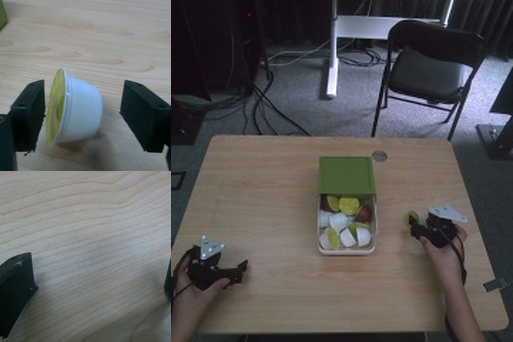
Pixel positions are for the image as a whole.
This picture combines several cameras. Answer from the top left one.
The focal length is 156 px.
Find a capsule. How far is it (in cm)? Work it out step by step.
Position in the image: (76, 108)
Endpoints: (69, 141), (80, 79)
Size in pixels = √((80 - 69)² + (141 - 79)²) = 63 px
True size ≈ 4.1 cm
Distance = focal length · true size / size in pixels = 156 · 4.1 / 63 = 10.2 cm
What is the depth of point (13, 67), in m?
0.168
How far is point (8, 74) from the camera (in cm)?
16.1
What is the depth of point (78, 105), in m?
0.095
